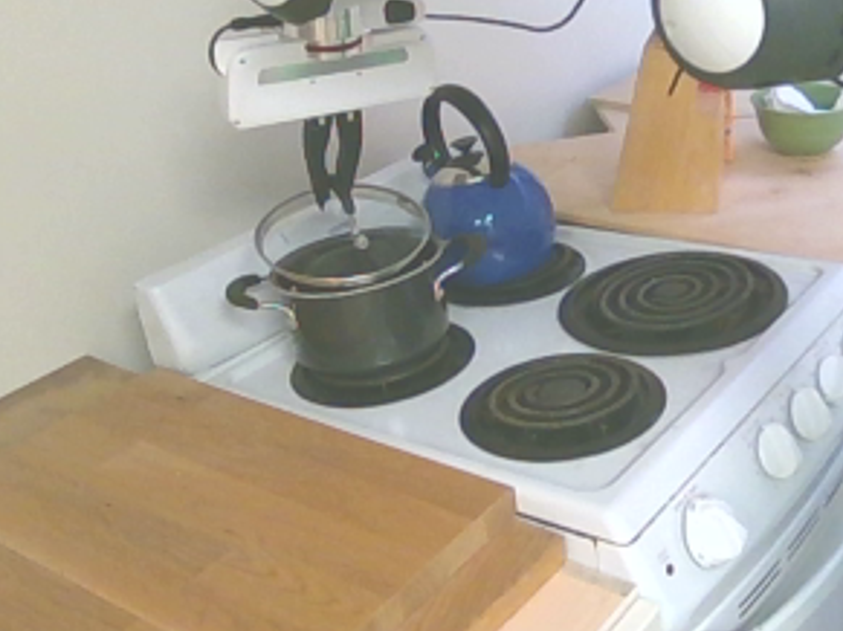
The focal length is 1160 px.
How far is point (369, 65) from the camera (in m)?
1.059
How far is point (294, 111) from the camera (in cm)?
104.1
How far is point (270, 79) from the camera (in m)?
1.019
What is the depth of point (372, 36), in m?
1.034
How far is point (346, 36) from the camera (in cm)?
100.6
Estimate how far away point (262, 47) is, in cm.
100.0
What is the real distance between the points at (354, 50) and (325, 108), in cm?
5.9
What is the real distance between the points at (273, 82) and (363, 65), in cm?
8.5
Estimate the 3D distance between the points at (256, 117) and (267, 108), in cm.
1.3
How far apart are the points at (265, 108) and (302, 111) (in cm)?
3.5
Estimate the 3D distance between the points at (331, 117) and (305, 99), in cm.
4.3
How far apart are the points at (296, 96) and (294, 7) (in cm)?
18.7
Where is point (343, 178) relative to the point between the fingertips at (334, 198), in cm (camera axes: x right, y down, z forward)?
1.1, -1.8, -1.7
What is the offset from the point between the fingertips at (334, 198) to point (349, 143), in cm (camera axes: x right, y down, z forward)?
1.9, -5.0, -3.1
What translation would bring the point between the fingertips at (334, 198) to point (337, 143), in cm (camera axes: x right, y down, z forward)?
1.0, -5.0, -3.7
